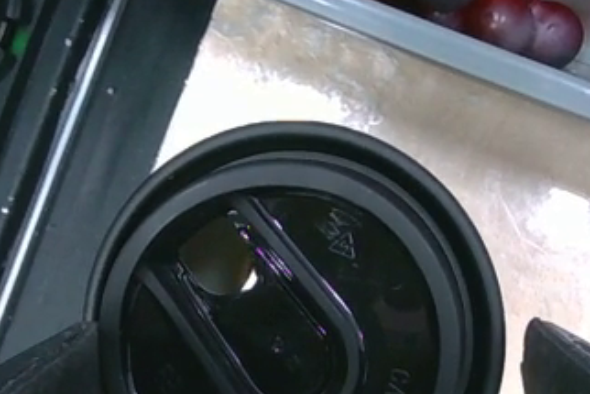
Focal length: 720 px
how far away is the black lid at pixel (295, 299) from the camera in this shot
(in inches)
5.6 in.

